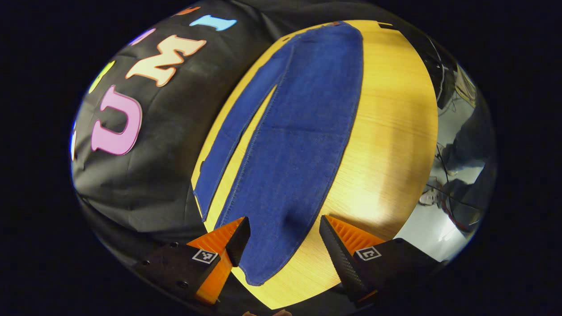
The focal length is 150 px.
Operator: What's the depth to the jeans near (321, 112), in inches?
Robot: 8.1 in.
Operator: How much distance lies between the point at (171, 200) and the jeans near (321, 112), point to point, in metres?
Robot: 0.823 m.
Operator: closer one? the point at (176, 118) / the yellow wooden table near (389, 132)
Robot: The yellow wooden table near (389, 132).
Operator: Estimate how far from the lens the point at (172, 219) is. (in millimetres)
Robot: 553 mm.
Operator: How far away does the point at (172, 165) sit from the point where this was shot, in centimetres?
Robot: 55.8 cm.
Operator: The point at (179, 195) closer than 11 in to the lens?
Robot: No.
